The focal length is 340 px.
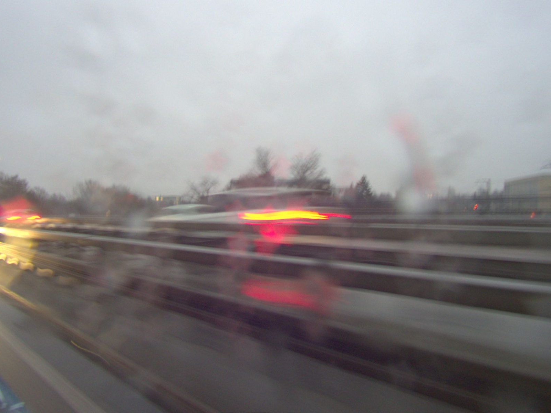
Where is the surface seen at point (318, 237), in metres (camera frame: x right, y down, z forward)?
(0.55, 0.39, 4.49)

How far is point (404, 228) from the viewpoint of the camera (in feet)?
11.7

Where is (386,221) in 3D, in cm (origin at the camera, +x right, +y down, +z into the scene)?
(118, 15, 370)

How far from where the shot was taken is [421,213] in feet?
11.7

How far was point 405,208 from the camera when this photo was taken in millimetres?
3634

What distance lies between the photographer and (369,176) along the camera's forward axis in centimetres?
625

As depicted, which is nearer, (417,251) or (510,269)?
(510,269)

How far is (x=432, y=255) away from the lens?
12.6 feet

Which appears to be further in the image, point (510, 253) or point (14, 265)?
point (14, 265)

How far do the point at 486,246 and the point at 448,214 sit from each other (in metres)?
0.43

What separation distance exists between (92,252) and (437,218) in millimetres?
8256

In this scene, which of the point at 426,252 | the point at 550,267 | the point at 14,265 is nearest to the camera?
the point at 550,267

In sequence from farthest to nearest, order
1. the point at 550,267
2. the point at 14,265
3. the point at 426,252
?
the point at 14,265 > the point at 426,252 > the point at 550,267

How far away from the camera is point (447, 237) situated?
3.34 meters

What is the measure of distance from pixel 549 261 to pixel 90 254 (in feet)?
29.3

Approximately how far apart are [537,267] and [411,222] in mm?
1149

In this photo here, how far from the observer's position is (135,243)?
781cm

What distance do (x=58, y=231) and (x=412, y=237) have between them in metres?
10.3

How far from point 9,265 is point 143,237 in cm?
374

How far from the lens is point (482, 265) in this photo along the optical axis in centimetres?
344

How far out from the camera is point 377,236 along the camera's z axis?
12.7 ft

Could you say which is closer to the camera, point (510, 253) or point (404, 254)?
point (510, 253)

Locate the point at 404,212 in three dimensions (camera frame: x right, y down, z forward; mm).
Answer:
(1351, 65, 3672)
